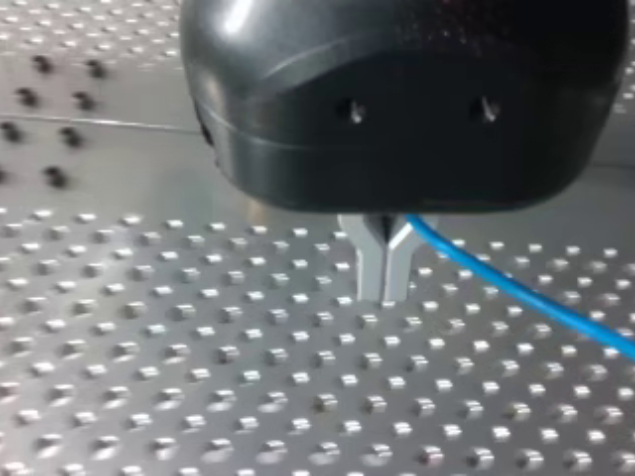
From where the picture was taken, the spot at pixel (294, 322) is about 0.263 metres away.
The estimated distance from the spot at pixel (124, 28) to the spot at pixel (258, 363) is 0.255 metres.
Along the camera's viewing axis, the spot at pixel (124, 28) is 0.393 metres out.
